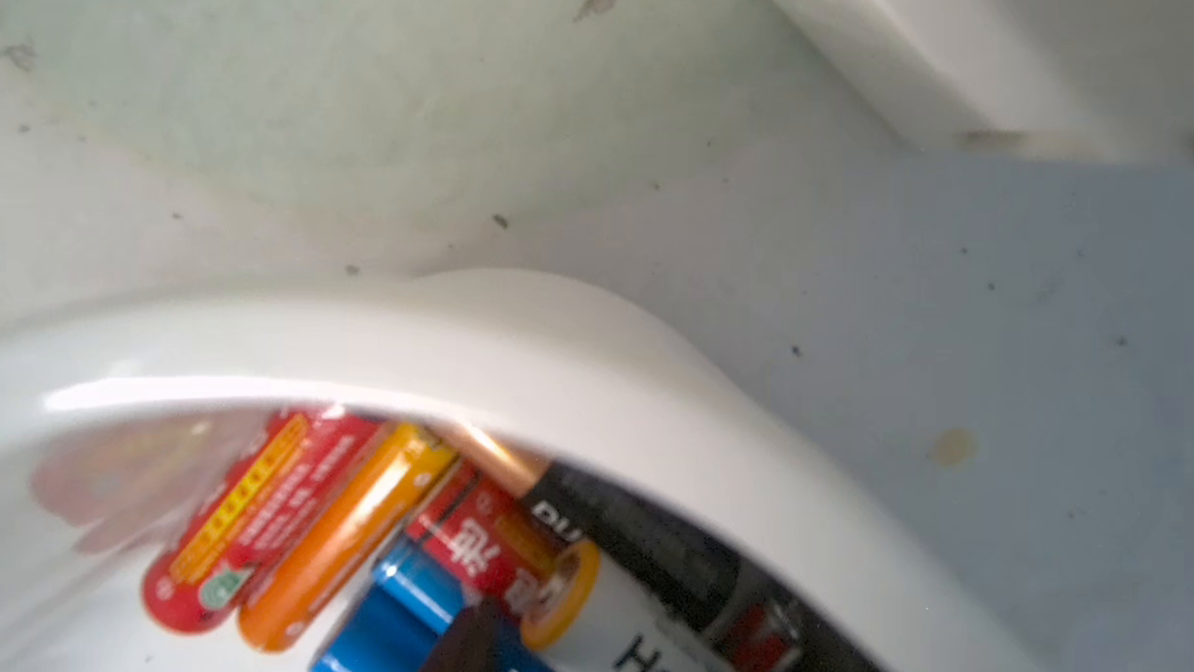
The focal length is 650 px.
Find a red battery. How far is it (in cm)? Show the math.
Location: (306, 453)
Edge pixels: (221, 483), (293, 543)
Apparent size = sqrt((293 - 221)**2 + (543 - 483)**2) = 94 px
Physical size ~ 1.3 cm
Depth = focal length * physical size / apparent size = 650 * 1.3 / 94 = 9.0 cm
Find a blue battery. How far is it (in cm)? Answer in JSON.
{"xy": [384, 642], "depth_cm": 9.3}
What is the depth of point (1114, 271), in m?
0.101
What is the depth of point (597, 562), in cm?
8.7
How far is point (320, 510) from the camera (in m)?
0.092
